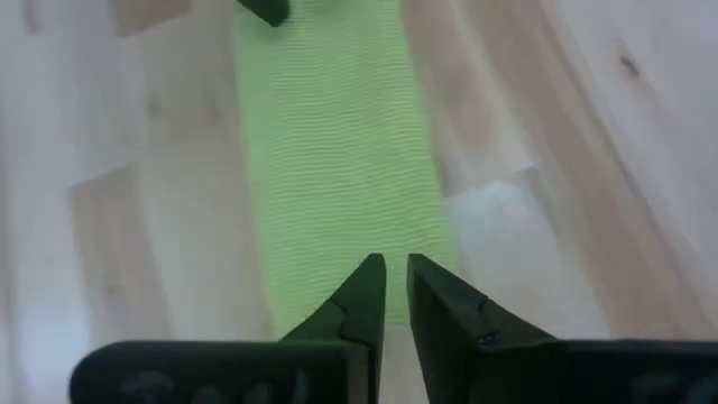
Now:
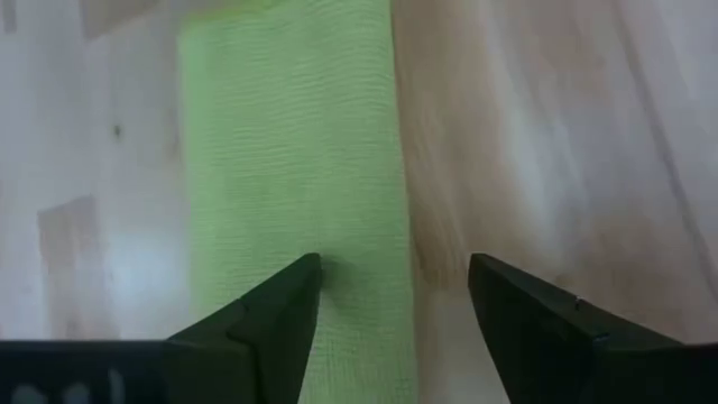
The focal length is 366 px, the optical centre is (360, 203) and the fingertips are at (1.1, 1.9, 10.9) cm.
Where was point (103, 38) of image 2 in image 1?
[138, 34]
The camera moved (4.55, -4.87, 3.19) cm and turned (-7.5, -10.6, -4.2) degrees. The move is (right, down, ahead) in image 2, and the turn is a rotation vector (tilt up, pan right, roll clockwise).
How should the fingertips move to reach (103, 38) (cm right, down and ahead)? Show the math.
Match in image 1: (138, 34)
Lens distortion: small
Corrected for the turn = (138, 34) rotated by (7.5, 10.6, 4.2) degrees = (224, -23)
Parallax in x = 224 - 103 = 121 px
Pixels from centre = 224 - 360 = -136 px
Depth = (focal length * move right - pixels from centre * move ahead) / parallax = (366 * 4.55 - (-136) * 3.19) / 121 = (1665.3 - (-433.84)) / 121 = 2099.14 / 121 = 17.3 cm
Right of the camera: about -12.3 cm
Down from the camera: about -8.0 cm
Offset = (right, down, depth) - fingertips = (-12.3, -8.0, 17.3) - (1.1, 1.9, 10.9) = (-13.4, -9.9, 6.4) cm
Is that point where the fingertips would close? no
